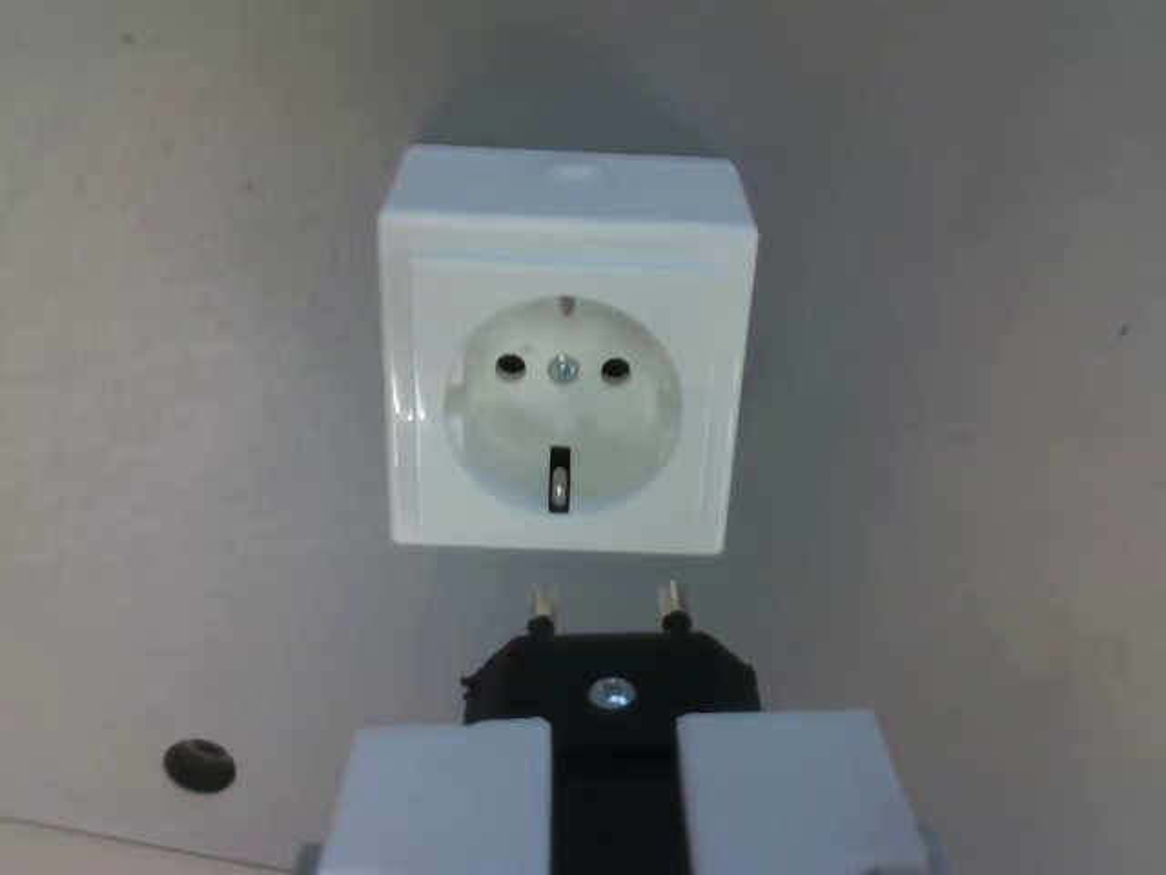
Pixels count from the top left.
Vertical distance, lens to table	21.7 centimeters
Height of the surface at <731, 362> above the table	4.8 centimeters
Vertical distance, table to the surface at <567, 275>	5.0 centimeters
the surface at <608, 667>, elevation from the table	12.4 centimeters
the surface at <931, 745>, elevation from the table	0.0 centimeters
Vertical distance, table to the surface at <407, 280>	4.9 centimeters
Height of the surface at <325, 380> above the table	0.0 centimeters
